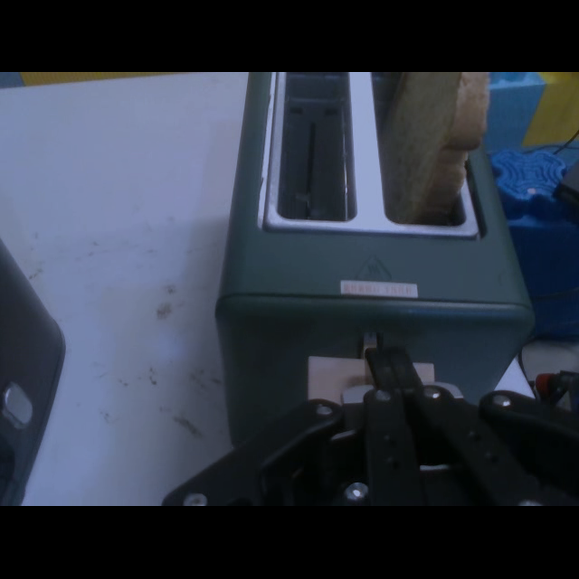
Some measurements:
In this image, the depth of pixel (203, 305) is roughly 40.7 cm.
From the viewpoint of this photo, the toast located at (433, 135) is 23.9 cm away.
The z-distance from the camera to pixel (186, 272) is 42.7 cm.
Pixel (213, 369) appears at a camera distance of 37.3 cm.
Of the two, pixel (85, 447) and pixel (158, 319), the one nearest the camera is pixel (85, 447).
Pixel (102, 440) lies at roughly 34.1 cm from the camera.
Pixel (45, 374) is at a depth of 34.8 cm.
